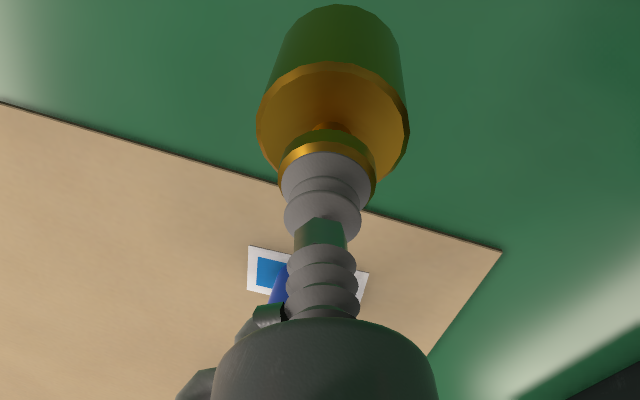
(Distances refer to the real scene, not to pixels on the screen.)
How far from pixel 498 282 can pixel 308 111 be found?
33.9 cm

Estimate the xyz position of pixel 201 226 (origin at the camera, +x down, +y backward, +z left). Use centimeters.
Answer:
(2.6, -43.5, 11.5)

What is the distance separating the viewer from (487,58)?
0.953 feet

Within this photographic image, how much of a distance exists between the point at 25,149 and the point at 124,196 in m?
0.096

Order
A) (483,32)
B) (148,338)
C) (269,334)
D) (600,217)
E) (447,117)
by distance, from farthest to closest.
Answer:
(148,338)
(600,217)
(447,117)
(483,32)
(269,334)

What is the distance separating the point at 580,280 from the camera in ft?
1.294

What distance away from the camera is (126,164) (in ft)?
1.318

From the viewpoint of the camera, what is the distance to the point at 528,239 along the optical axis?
37.7cm

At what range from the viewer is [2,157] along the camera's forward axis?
42.6cm

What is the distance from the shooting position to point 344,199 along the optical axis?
109mm

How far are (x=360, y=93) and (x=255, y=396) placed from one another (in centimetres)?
9.4

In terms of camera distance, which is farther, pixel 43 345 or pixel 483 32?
pixel 43 345

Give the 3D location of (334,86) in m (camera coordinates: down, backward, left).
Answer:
(-0.033, -0.132, -0.004)

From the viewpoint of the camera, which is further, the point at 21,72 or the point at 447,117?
the point at 21,72

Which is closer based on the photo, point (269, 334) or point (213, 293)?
point (269, 334)

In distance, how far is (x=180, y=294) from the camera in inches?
20.22

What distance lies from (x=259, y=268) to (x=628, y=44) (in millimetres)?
349

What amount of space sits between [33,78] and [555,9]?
0.387 m

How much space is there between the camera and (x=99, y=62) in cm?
34.7

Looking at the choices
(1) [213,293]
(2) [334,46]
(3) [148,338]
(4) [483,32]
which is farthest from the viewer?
(3) [148,338]

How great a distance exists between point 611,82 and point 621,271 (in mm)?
179

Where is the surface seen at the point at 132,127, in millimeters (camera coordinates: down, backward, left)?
(-61, -381, 159)

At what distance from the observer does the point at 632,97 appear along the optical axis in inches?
11.37
